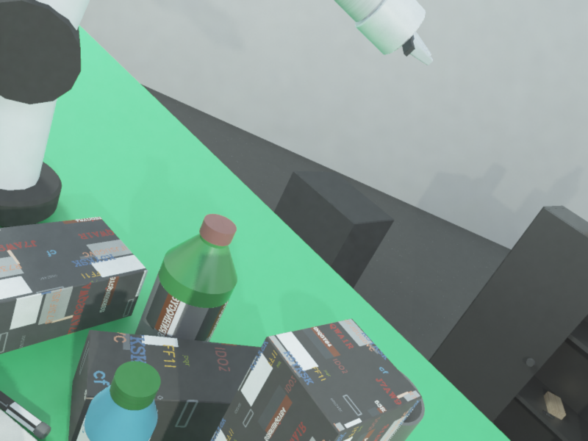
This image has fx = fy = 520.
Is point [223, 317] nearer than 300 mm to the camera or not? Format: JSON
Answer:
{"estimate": false}
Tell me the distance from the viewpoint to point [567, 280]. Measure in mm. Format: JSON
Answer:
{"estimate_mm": 1652}
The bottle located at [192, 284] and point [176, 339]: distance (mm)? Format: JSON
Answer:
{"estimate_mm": 55}
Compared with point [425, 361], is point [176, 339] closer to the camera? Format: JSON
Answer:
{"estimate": true}
